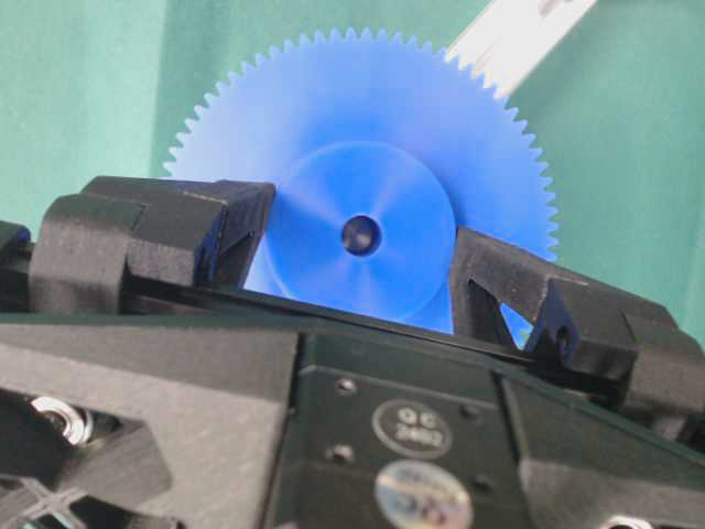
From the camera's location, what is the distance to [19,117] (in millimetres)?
273

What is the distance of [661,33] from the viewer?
11.04 inches

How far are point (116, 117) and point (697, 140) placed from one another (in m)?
0.22

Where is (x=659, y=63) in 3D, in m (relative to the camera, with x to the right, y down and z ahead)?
(0.121, -0.082, 0.279)

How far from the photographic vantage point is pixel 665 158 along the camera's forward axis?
11.00 inches

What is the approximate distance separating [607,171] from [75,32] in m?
0.21

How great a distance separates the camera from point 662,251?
0.935ft

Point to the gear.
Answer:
[364, 209]

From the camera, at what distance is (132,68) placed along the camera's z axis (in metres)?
0.27

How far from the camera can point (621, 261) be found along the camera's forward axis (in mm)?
285

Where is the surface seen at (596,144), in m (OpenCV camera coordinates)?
(0.096, -0.050, 0.277)

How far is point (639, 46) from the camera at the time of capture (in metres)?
0.28

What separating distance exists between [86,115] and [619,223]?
21.0cm

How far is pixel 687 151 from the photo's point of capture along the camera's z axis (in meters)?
0.28

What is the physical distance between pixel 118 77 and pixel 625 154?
19.7 centimetres
